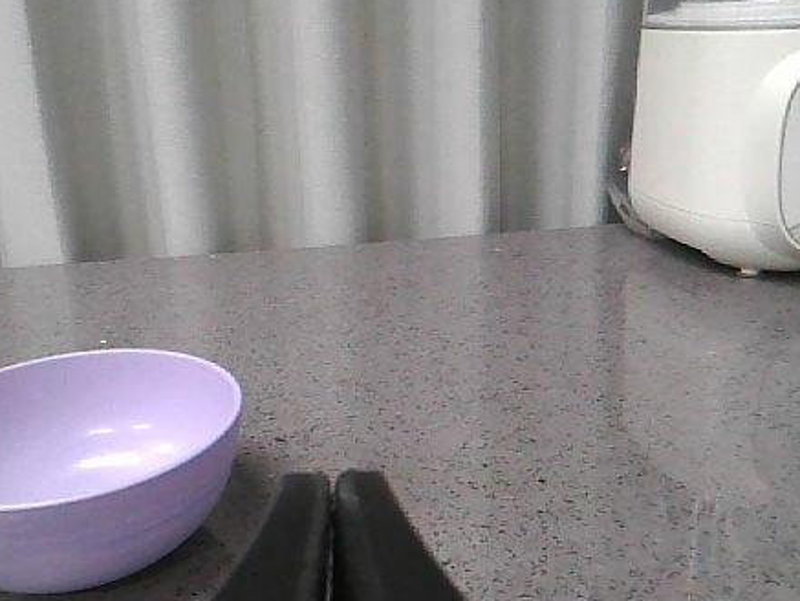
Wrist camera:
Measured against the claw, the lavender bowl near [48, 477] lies left.
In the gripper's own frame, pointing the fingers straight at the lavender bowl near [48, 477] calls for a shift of 0.12 meters left and 0.14 meters down.
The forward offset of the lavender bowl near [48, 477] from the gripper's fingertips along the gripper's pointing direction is 0.24 meters.
